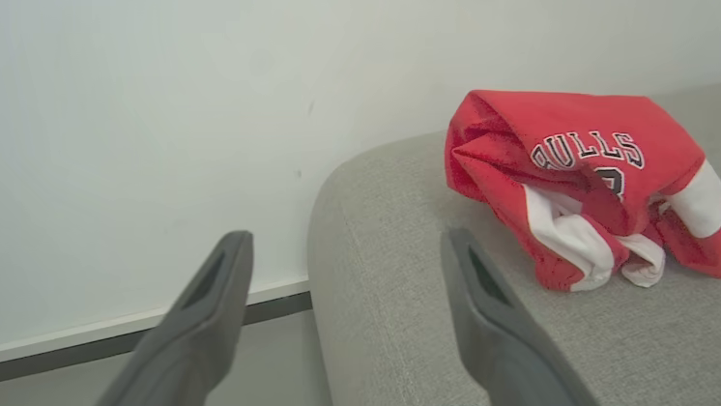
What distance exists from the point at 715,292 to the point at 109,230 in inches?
27.22

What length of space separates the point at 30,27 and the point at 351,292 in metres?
0.474

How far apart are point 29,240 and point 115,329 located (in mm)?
187

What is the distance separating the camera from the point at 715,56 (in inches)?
30.36

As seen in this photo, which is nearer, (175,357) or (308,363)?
(175,357)

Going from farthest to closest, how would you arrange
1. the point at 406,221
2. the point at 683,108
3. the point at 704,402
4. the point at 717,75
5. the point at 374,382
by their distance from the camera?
the point at 717,75, the point at 683,108, the point at 406,221, the point at 374,382, the point at 704,402

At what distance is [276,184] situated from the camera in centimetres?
69.6

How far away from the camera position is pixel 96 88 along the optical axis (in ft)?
1.891

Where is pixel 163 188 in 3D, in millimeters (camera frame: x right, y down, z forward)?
(-273, -20, 656)

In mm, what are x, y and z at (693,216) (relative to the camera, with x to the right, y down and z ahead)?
(197, 7, 272)

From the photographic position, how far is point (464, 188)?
36.7 centimetres

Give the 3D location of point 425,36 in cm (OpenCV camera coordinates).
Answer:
(8.9, -22.6, 64.9)

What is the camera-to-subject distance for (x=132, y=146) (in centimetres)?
61.9

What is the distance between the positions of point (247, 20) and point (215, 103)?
112mm

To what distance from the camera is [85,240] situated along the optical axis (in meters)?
0.661

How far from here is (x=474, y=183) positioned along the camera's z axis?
1.176 feet

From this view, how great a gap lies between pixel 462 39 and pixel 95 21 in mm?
461

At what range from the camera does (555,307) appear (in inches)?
11.80

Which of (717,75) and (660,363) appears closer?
(660,363)

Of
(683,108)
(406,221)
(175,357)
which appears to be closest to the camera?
(175,357)

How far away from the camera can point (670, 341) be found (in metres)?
0.262

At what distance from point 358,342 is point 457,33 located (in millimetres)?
473

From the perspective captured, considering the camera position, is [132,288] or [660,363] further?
[132,288]
